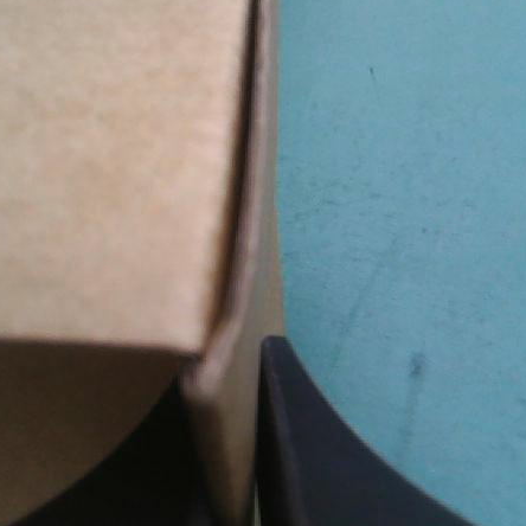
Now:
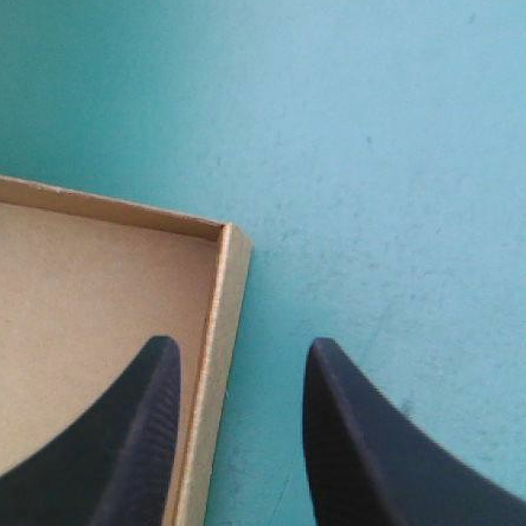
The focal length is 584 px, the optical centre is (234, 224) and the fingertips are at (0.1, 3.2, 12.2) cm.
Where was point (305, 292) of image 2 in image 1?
[292, 221]
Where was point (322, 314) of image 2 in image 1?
[312, 246]
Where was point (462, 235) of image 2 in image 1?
[483, 164]
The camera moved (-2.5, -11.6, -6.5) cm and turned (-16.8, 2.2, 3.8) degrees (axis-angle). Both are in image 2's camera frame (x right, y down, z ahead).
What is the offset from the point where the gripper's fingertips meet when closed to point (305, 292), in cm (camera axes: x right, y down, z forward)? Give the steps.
Match in image 1: (292, 221)
Lens distortion: small
With the camera's turn undone = (292, 221) rotated by (16.8, -2.2, -3.8) degrees = (265, 41)
Parallax in y = 41 - 292 = -251 px
Pixels from centre = 41 - 224 = -183 px
Depth = (focal length · move down - pixels from centre · move ahead) / parallax = (584 · (-11.6) - (-183) · (-6.5)) / (-251) = (-6774.4 - 1189.5) / (-251) = -7963.9 / (-251) = 31.7 cm
Right of the camera = (x - centre x) · depth / focal length = (305 - 234) · 31.7 / 584 = 3.9 cm
Down from the camera = (y - centre y) · depth / focal length = (292 - 224) · 31.7 / 584 = 3.7 cm
From the fingertips = (right, down, depth) - fingertips = (3.9, 3.7, 31.7) - (0.1, 3.2, 12.2) = (3.8, 0.5, 19.5) cm
Between the fingers? no
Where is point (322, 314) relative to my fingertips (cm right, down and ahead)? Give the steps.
Match in image 1: (312, 246)
Lens distortion: small
With the camera's turn undone = (312, 246) rotated by (16.8, -2.2, -3.8) degrees = (287, 67)
Parallax in y = 67 - 314 = -247 px
Pixels from centre = 67 - 224 = -157 px
Depth = (focal length · move down - pixels from centre · move ahead) / parallax = (584 · (-11.6) - (-157) · (-6.5)) / (-247) = (-6774.4 - 1020.5) / (-247) = -7794.9 / (-247) = 31.6 cm
Right of the camera = (x - centre x) · depth / focal length = (322 - 234) · 31.6 / 584 = 4.8 cm
Down from the camera = (y - centre y) · depth / focal length = (314 - 224) · 31.6 / 584 = 4.9 cm
From the fingertips = (right, down, depth) - fingertips = (4.8, 4.9, 31.6) - (0.1, 3.2, 12.2) = (4.7, 1.7, 19.4) cm
Between the fingers? no
